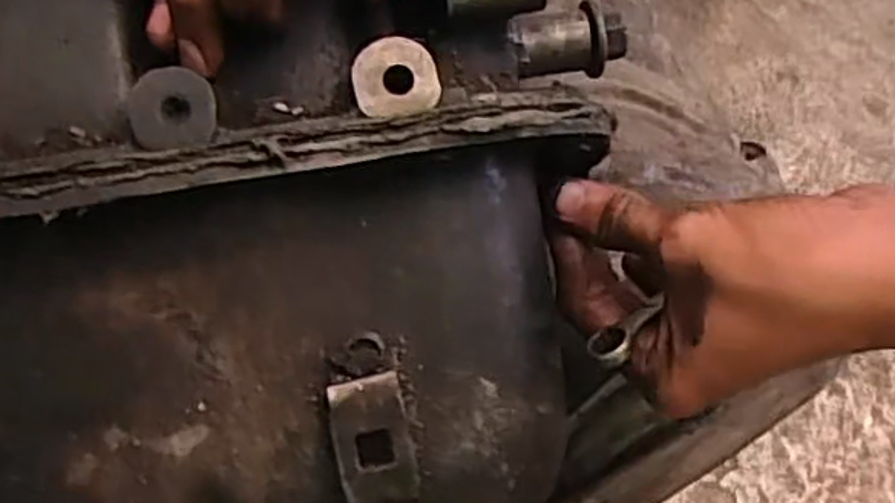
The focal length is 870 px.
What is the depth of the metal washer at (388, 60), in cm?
23.9
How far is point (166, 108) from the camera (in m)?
0.231
